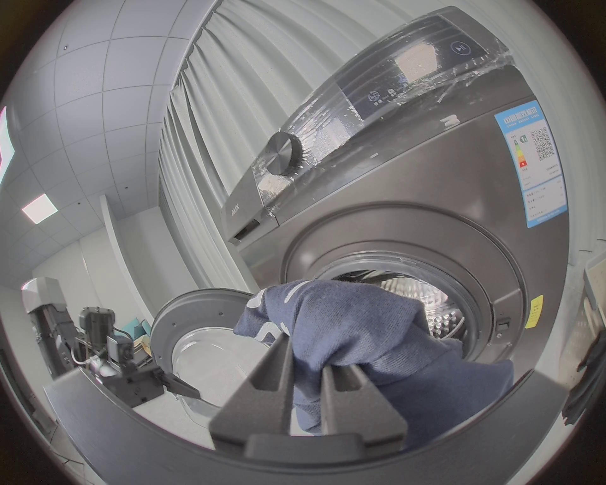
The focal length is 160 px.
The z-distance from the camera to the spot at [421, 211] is 148mm.
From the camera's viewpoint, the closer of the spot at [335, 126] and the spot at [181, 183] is the spot at [335, 126].
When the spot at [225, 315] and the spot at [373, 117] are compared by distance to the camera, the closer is the spot at [373, 117].
